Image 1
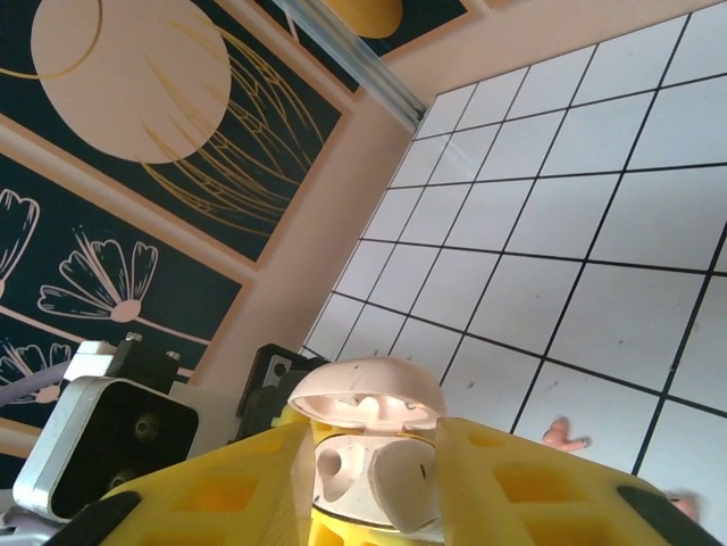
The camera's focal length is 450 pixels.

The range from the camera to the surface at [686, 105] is 41.7 cm.
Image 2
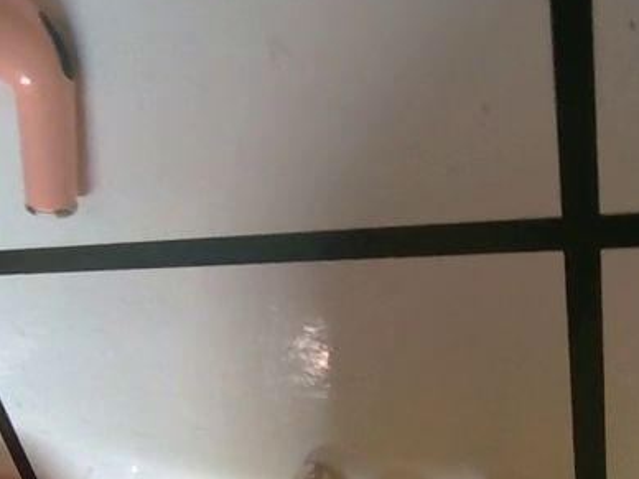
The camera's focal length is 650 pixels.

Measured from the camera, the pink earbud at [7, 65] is 8.2 cm away.
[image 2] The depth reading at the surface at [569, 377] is 7.5 cm.
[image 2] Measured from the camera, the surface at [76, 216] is 9.5 cm away.
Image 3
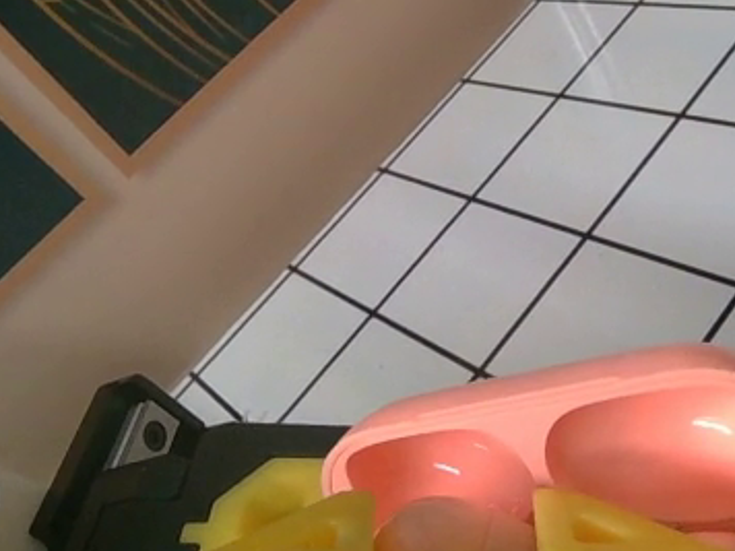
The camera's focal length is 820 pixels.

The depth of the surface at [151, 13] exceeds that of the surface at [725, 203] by 15.6 cm.
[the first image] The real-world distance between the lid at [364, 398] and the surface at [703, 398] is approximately 29.9 cm.
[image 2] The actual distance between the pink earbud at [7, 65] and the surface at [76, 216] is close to 2.2 cm.
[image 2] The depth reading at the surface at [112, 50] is 8.3 cm.
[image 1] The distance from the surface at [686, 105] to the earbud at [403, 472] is 47.7 cm.
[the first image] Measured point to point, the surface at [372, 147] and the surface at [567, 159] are 41.8 cm apart.
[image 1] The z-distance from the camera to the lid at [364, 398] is 11.5 cm.
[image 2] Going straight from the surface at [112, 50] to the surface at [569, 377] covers 6.8 cm.
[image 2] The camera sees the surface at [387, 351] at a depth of 8.3 cm.
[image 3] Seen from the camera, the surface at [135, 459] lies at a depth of 16.1 cm.
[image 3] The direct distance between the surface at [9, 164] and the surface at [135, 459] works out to 44.5 cm.
